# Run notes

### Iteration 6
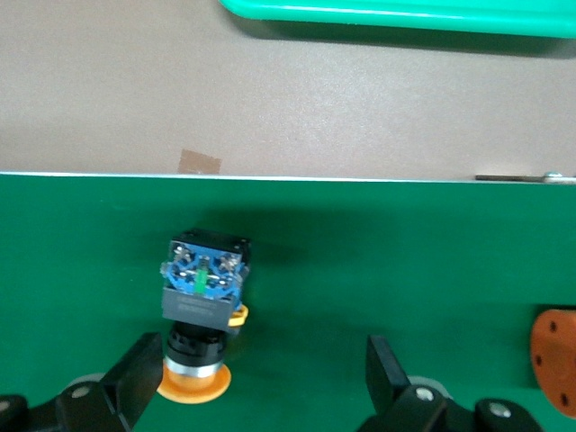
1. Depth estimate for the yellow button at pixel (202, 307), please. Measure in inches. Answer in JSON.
{"estimate_in": 6.1}

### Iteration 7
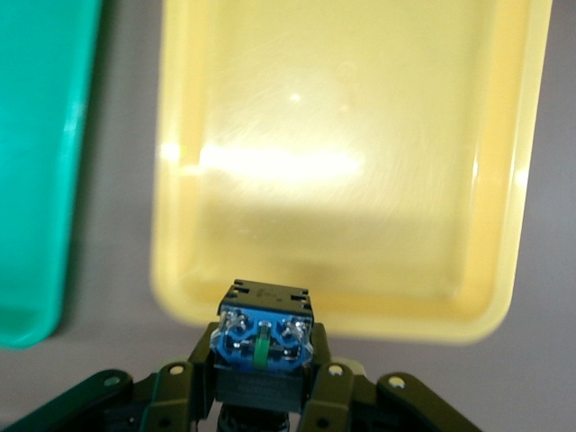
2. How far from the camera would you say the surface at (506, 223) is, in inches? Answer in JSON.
{"estimate_in": 10.0}
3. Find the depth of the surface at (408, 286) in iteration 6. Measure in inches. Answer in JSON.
{"estimate_in": 6.8}
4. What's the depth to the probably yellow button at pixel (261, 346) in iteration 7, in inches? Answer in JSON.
{"estimate_in": 4.8}

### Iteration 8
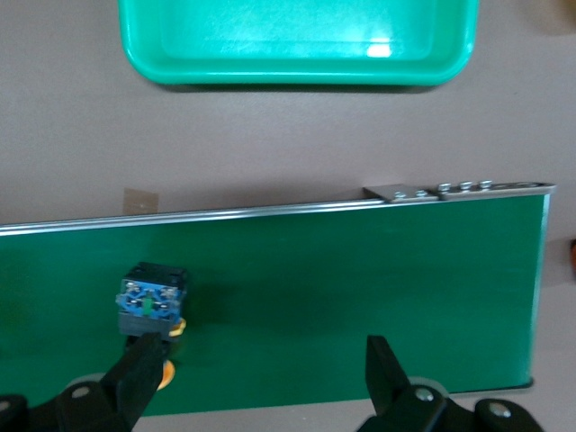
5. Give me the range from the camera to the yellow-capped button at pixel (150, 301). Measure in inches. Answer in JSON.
{"estimate_in": 8.4}
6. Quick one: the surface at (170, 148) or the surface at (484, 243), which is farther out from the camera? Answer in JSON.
{"estimate": "surface at (170, 148)"}
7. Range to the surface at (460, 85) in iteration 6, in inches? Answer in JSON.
{"estimate_in": 8.8}
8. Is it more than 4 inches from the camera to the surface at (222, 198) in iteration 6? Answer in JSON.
{"estimate": true}
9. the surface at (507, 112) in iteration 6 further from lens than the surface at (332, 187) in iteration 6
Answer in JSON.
{"estimate": true}
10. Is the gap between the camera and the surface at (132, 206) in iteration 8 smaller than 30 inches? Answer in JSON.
{"estimate": true}
